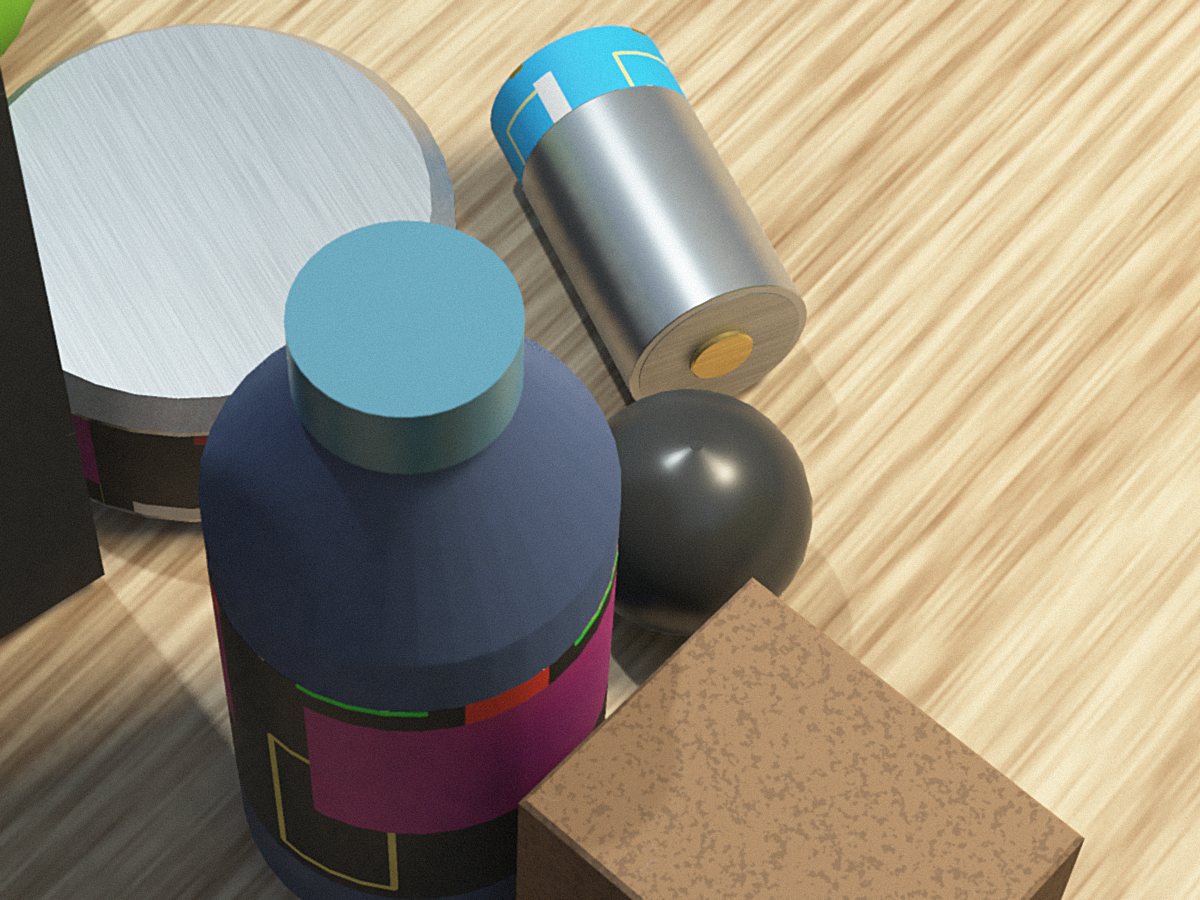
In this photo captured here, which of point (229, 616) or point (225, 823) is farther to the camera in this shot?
point (225, 823)

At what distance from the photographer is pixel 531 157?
1.717 ft

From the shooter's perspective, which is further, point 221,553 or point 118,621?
point 118,621

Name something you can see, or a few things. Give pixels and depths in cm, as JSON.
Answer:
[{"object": "can", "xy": [197, 224], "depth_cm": 49.8}, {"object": "bottle", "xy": [407, 570], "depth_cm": 38.9}]

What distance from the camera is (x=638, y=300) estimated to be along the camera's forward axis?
1.646 ft

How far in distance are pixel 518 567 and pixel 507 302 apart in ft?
0.120

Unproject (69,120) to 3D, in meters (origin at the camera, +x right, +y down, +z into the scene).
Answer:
(-0.089, -0.055, 0.509)

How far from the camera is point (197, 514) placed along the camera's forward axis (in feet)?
1.645

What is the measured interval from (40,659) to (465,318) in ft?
0.478

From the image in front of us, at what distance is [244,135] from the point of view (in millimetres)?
508

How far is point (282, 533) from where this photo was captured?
393 millimetres

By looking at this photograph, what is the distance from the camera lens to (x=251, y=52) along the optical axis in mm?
518

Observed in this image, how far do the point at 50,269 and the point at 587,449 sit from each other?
127mm

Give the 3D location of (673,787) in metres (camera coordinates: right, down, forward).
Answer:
(0.010, 0.047, 0.418)

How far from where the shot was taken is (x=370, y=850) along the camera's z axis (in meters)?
0.443

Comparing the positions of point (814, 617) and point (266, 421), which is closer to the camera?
point (266, 421)

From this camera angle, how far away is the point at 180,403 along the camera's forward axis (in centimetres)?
48.0
